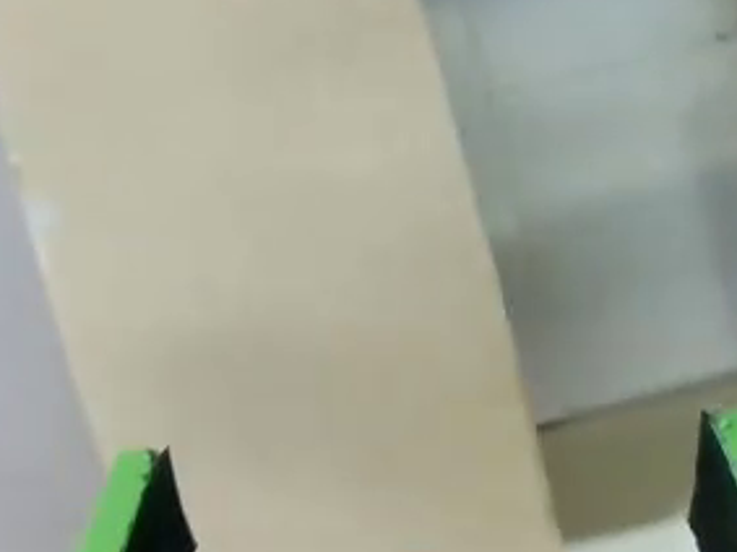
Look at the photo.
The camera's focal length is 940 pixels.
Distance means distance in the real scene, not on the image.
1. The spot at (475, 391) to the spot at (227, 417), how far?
6.6 centimetres
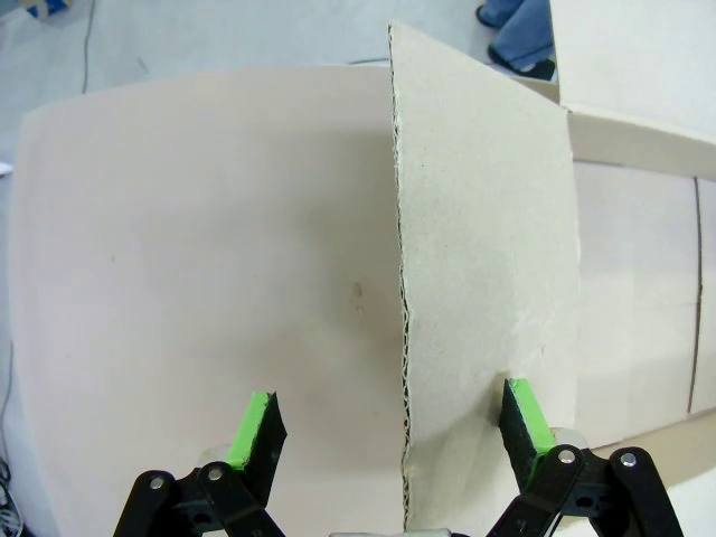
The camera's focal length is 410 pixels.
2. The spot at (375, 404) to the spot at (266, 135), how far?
21.1 centimetres
